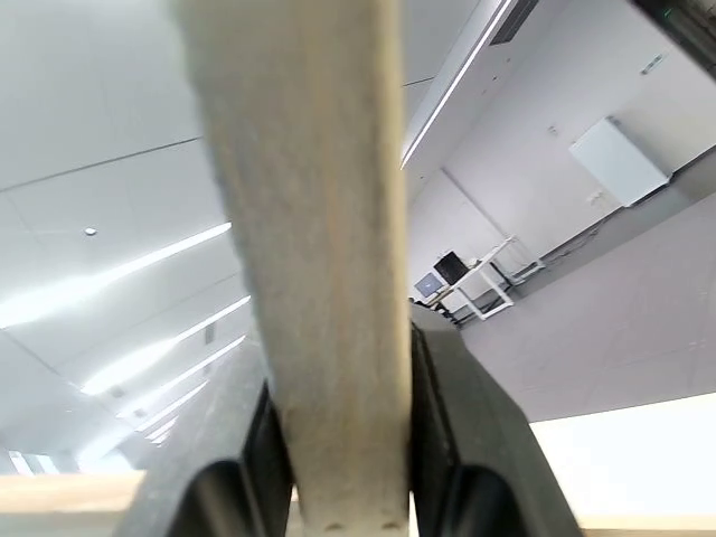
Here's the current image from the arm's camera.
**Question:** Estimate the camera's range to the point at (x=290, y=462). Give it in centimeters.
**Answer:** ~6.3 cm

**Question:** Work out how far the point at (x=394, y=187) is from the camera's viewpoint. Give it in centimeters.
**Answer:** ~5.3 cm

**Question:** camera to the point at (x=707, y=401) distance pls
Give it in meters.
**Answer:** ~0.360 m

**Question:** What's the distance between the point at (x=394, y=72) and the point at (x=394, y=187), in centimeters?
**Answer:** ~1.6 cm

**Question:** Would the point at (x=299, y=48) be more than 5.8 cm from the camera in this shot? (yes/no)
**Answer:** No

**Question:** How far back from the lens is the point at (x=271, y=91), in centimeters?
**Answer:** ~4.7 cm

